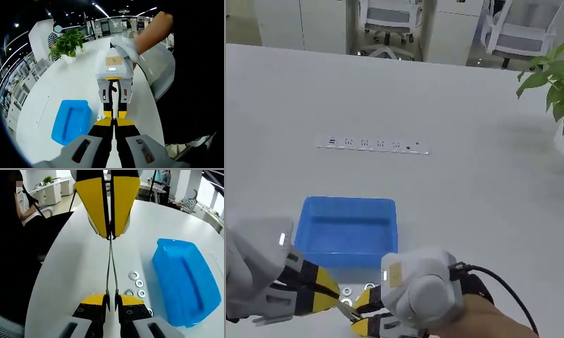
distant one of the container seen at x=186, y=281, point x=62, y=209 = point x=62, y=209
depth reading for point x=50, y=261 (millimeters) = 181
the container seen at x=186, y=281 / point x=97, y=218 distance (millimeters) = 222
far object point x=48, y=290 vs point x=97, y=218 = point x=48, y=290
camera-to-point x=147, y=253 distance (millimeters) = 220
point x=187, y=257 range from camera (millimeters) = 198
